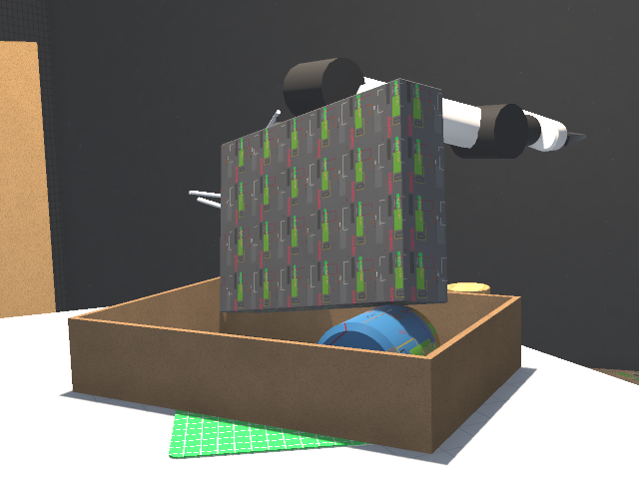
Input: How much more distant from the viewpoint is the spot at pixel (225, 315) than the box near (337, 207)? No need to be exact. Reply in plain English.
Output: The distance from the camera to the spot at pixel (225, 315) exceeds that to the box near (337, 207) by 24 centimetres.
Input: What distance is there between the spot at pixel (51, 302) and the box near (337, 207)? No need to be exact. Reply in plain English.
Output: The real-world distance between the spot at pixel (51, 302) and the box near (337, 207) is approximately 183 centimetres.
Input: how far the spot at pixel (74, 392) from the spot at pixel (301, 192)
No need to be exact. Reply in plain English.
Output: From the spot at pixel (74, 392) to the spot at pixel (301, 192) it is 30 centimetres.
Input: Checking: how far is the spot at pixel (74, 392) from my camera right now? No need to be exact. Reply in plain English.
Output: The camera is separated from the spot at pixel (74, 392) by 80 centimetres.
